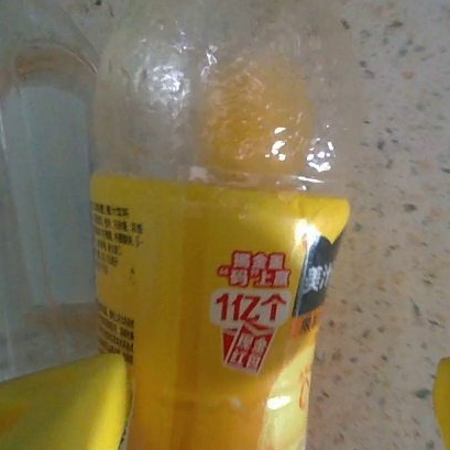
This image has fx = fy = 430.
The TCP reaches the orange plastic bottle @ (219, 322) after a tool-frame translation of 1.2 centimeters to the left, 1.7 centimeters up and 0.1 centimeters back.
